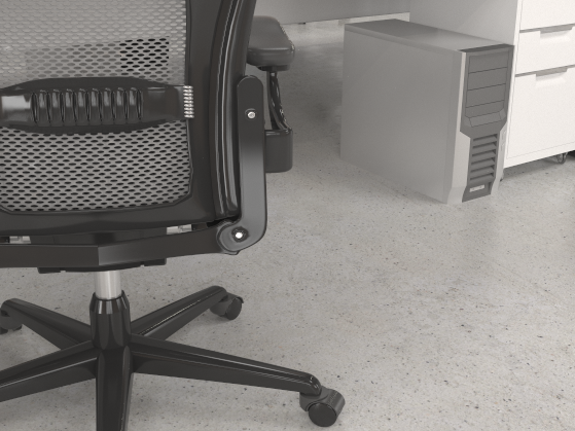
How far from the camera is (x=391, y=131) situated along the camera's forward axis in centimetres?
282

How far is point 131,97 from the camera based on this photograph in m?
1.24

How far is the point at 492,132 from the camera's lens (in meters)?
2.65

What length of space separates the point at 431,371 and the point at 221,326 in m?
0.47

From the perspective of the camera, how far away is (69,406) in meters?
1.68

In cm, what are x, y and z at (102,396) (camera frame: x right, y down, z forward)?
(-30, 29, 151)

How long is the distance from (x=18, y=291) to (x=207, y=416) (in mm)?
689

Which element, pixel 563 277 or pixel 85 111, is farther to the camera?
pixel 563 277

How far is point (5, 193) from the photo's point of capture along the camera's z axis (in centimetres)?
136

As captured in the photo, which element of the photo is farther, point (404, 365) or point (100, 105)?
point (404, 365)

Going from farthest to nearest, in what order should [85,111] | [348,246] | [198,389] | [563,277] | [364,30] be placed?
1. [364,30]
2. [348,246]
3. [563,277]
4. [198,389]
5. [85,111]

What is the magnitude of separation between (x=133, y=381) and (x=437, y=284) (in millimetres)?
780

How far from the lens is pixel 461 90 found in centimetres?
254

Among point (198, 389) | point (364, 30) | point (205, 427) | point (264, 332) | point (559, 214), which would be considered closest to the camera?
point (205, 427)

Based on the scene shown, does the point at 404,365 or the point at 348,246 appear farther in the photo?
the point at 348,246

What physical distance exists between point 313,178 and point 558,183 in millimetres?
780

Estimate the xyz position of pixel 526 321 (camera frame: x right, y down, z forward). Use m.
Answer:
(0.53, 0.23, 1.99)

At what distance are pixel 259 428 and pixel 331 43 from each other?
3.62m

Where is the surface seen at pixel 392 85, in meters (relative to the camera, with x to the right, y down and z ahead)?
(0.32, -0.40, 2.77)

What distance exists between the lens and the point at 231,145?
1.31 m

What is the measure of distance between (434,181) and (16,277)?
3.98 feet

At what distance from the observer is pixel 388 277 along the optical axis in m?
2.20

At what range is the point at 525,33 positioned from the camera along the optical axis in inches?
105
